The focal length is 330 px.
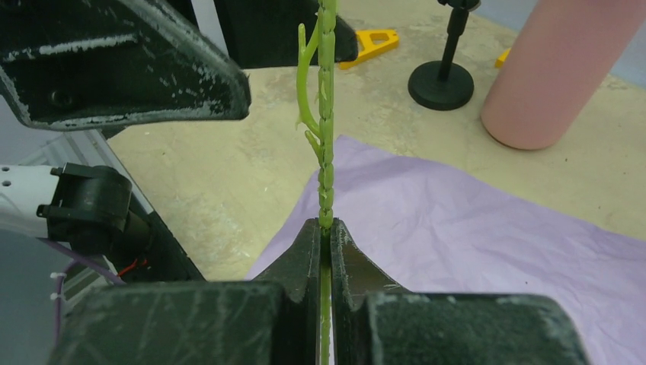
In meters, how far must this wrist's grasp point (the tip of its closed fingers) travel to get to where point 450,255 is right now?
0.32

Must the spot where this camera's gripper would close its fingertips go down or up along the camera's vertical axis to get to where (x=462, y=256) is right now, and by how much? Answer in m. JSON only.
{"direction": "down", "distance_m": 0.063}

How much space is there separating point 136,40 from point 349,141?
44.9cm

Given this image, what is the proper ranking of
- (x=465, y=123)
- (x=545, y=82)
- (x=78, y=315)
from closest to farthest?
(x=78, y=315), (x=545, y=82), (x=465, y=123)

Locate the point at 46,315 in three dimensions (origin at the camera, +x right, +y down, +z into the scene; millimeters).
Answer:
(-367, 167, 425)

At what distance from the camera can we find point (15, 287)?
1.469 ft

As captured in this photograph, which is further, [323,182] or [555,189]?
[555,189]

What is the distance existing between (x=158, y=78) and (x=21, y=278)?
54.4cm

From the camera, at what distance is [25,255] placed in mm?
472

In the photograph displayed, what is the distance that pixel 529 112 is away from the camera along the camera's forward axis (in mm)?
436

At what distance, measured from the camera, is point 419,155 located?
508 millimetres

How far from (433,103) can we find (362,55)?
16.8 centimetres

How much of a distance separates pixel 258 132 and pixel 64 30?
0.46 m

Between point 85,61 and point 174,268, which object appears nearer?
point 85,61

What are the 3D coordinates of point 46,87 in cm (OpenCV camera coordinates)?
(-9.4, -3.3, 10.8)

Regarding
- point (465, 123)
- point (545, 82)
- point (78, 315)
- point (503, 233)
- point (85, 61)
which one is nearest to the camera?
point (78, 315)

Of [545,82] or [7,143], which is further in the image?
[7,143]

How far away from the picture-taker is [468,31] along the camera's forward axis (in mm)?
648

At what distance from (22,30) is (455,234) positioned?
0.44m

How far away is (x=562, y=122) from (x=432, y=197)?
20.2 centimetres

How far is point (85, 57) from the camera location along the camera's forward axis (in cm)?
10.3

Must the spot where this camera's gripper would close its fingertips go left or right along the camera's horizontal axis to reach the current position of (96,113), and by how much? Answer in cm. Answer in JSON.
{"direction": "left", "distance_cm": 7.6}

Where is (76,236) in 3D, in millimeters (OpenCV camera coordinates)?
(-264, 52, 341)

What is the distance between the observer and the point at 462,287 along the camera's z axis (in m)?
0.40

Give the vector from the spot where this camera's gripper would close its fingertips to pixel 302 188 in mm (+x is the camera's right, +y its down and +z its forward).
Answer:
(-38, -24, 346)

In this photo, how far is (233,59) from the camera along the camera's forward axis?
17.2 cm

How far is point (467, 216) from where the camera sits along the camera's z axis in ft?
1.47
